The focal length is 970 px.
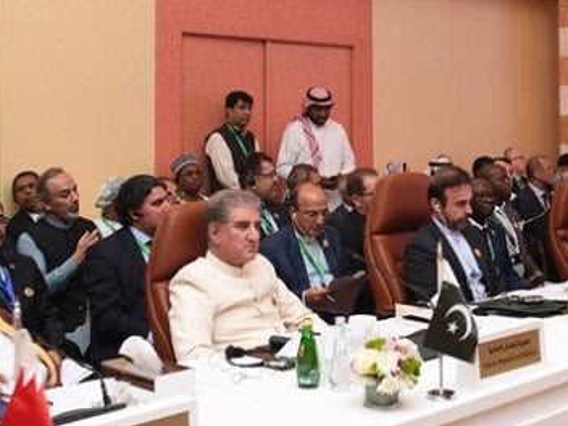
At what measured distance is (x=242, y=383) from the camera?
251cm

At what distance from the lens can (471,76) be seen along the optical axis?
31.5ft

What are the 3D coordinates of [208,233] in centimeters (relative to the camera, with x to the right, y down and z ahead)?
(-27, 7, 345)

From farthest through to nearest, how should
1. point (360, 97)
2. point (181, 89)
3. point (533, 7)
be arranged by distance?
point (533, 7)
point (360, 97)
point (181, 89)

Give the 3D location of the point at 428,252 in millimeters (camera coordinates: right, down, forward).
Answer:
(635, 175, 4371)

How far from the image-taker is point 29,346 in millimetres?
1573

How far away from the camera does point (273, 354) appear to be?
114 inches

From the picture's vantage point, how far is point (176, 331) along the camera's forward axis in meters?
3.20

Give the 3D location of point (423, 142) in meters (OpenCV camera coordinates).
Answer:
(1.27, -0.64, 9.01)

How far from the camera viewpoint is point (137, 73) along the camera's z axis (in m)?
6.66

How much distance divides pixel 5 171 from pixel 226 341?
121 inches

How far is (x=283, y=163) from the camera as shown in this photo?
7324 millimetres

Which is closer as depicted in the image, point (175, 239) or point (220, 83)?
point (175, 239)

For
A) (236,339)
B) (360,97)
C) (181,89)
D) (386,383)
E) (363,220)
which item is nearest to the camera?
(386,383)

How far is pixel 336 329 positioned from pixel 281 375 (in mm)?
214

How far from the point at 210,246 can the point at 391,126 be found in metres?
5.43

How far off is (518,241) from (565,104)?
16.3ft

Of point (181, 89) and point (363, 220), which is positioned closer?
point (363, 220)

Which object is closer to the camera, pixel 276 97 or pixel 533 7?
pixel 276 97

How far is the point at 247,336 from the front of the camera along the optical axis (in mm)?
3397

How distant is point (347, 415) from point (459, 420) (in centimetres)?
29

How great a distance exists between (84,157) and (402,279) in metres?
2.70

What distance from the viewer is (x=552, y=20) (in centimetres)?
1047
